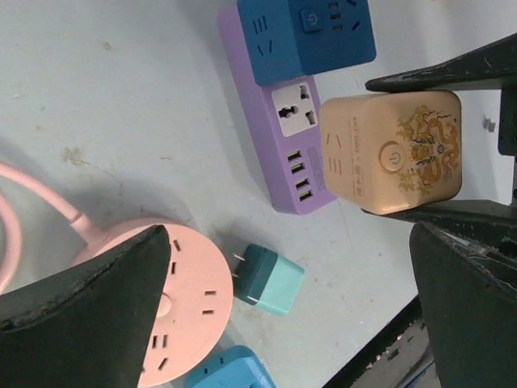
Turn this photo upside down. Is the blue plug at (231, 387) then to the left or right of the gripper?
right

A stop to keep the blue plug from being dragged toward the gripper should go on which side of the blue plug, left or right, in the camera's view?
right

